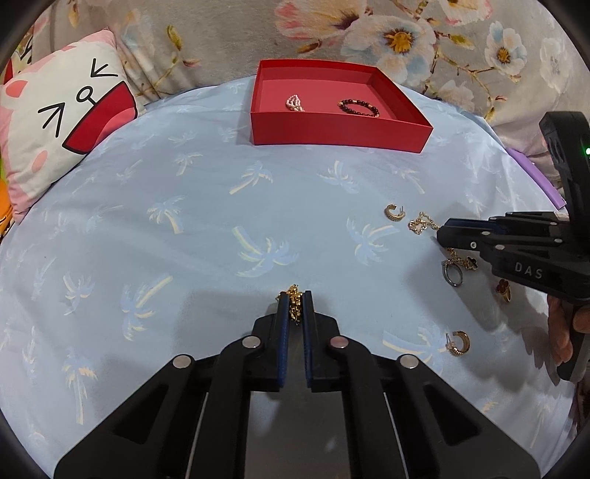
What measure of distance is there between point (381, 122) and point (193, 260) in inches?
10.04

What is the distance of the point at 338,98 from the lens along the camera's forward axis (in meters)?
0.34

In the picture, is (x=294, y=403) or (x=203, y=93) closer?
(x=294, y=403)

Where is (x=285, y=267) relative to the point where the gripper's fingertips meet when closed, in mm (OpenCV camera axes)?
(-6, -16, 19)

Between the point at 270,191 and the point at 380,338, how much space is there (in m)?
0.15

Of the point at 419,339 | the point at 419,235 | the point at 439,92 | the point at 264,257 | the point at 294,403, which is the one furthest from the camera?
the point at 439,92

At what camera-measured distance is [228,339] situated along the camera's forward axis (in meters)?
0.12

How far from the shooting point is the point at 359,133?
25.4 cm

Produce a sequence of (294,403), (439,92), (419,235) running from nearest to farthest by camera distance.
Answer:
(294,403)
(419,235)
(439,92)

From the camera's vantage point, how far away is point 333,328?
0.09m

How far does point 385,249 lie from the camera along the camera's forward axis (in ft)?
0.54

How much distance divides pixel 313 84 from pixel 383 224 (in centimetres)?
35.3

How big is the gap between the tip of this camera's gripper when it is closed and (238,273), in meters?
0.04

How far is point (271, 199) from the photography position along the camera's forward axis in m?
0.19

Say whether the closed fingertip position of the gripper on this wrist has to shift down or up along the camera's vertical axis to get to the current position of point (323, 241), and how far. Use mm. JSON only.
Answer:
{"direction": "up", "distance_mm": 33}

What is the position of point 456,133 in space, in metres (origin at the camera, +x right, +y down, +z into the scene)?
(0.314, -0.206, 0.322)

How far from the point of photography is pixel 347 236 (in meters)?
0.17

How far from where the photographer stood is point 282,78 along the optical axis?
37.8 centimetres

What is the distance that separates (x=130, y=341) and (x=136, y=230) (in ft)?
0.33

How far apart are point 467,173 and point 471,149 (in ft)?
0.32

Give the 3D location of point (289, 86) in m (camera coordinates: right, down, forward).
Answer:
(-0.011, -0.289, 0.360)

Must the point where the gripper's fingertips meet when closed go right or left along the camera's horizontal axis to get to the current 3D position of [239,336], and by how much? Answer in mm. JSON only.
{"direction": "left", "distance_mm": 31}

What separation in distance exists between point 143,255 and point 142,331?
0.208ft

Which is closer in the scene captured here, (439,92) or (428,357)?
(428,357)

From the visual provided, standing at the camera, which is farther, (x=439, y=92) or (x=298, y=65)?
(x=439, y=92)

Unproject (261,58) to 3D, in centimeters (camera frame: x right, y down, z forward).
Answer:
(-7.3, -39.1, 37.2)

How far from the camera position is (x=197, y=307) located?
0.415 feet
